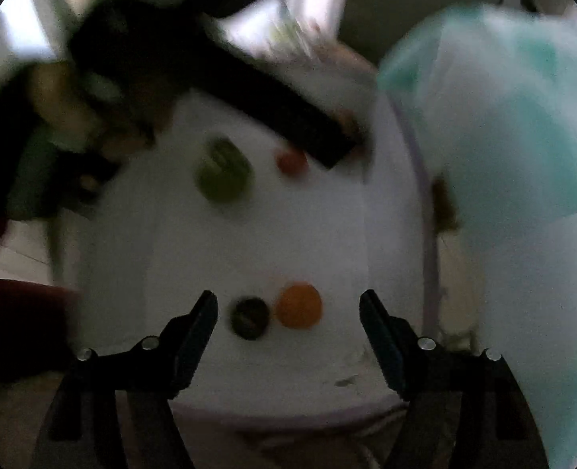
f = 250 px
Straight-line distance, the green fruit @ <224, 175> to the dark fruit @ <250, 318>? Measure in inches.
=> I get 5.7 in.
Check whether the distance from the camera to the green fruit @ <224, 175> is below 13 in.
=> Yes
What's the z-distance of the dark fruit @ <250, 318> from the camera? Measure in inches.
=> Close to 8.8 in.
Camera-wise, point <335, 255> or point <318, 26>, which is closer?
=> The nearer one is point <335, 255>.
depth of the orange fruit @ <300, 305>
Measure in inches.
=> It's roughly 8.8 in from the lens.
